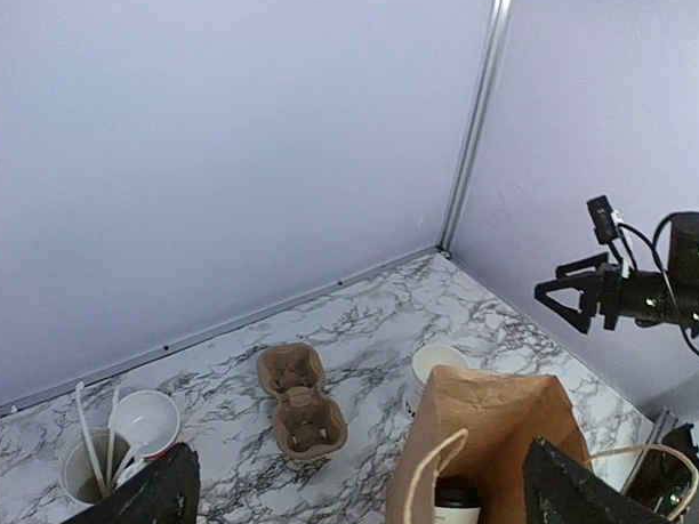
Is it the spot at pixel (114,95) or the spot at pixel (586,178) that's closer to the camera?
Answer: spot at pixel (114,95)
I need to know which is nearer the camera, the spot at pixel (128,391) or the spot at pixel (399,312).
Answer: spot at pixel (128,391)
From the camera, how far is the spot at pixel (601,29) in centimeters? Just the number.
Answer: 53.9
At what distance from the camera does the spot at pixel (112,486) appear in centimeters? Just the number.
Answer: 37.9
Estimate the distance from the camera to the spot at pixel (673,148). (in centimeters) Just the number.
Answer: 50.8
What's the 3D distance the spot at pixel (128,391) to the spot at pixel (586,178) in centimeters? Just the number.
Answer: 96.9
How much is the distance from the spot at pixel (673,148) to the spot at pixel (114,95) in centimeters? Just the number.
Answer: 90.2
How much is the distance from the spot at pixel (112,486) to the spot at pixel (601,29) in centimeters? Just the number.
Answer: 109.7
